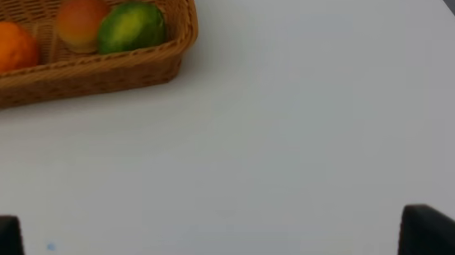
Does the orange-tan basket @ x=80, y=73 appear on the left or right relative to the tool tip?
left
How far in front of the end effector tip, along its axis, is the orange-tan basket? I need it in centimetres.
35.5
